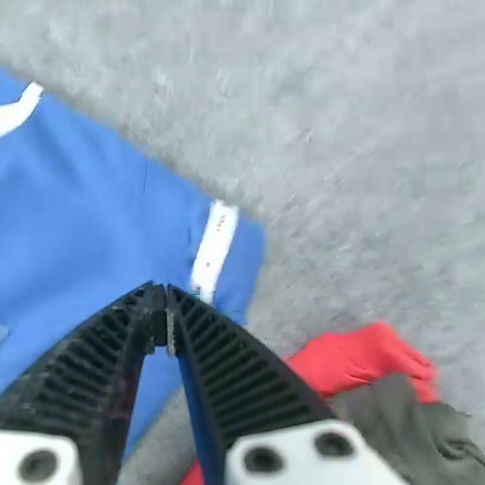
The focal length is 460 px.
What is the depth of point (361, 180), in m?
0.233
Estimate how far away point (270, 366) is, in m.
0.099
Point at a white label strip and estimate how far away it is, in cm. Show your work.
Pixel: (212, 248)
Opposite edges: (199, 247), (226, 255)
Size in the image = √((226 - 199)² + (255 - 247)²) = 28 px
Real size ≈ 1.4 cm
Distance from the camera = focal length · real size / size in the image = 460 · 1.4 / 28 = 23.0 cm
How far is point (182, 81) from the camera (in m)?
0.201
